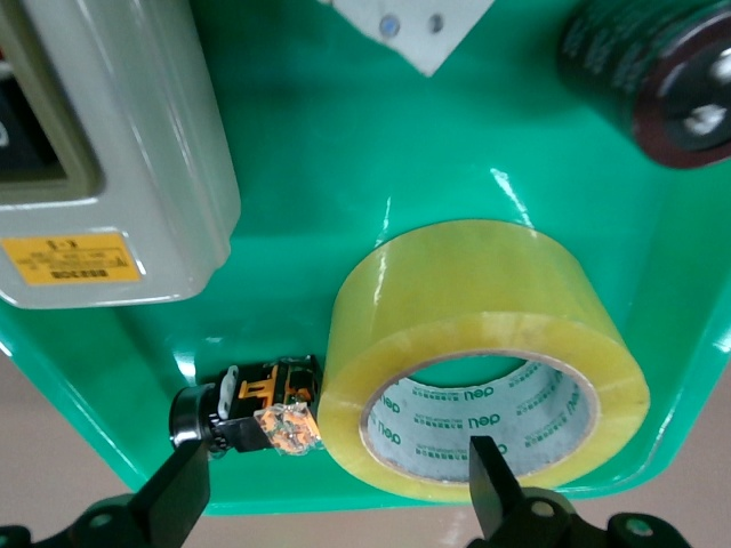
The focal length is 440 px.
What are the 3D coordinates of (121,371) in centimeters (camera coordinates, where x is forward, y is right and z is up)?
(19.2, -10.8, -4.1)

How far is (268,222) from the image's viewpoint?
0.526ft

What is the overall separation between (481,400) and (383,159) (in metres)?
0.12

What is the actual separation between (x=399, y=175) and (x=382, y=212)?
0.61 inches

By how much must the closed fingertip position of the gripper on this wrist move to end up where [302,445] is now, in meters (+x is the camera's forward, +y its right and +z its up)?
(0.033, -0.020, -0.012)

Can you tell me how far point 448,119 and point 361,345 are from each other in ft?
0.24

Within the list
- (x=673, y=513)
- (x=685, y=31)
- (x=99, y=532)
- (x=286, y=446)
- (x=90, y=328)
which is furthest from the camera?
(x=673, y=513)

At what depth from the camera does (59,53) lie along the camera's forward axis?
0.08 meters

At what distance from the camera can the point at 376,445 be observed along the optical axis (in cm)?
16.7

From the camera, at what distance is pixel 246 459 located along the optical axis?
0.24 m

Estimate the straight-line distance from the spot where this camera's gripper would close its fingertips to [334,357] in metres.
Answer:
0.04

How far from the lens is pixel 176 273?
0.11 metres

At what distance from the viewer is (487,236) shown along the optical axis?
5.94 inches

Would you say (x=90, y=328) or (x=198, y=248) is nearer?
(x=198, y=248)

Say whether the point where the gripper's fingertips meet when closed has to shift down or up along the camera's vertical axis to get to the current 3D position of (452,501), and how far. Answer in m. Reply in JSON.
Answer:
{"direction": "down", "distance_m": 0.034}

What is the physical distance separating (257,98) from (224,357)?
0.12 meters

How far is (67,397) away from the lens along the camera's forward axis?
176 mm

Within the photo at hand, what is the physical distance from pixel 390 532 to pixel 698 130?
31.6 cm

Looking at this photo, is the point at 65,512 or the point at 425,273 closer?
the point at 425,273

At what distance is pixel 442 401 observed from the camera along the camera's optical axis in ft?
0.69

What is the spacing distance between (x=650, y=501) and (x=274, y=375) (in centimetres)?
25.9

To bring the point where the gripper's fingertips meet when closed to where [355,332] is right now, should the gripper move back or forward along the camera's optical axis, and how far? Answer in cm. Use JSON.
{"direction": "back", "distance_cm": 2.1}

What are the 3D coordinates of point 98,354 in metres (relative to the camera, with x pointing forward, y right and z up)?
(0.181, -0.112, -0.031)

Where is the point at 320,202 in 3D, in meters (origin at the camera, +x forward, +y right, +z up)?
(0.155, -0.017, 0.027)

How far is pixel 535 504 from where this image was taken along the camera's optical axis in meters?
0.10

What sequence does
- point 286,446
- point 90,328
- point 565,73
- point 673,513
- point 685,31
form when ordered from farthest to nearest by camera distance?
point 673,513 → point 286,446 → point 90,328 → point 565,73 → point 685,31

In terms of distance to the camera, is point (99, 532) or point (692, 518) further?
point (692, 518)
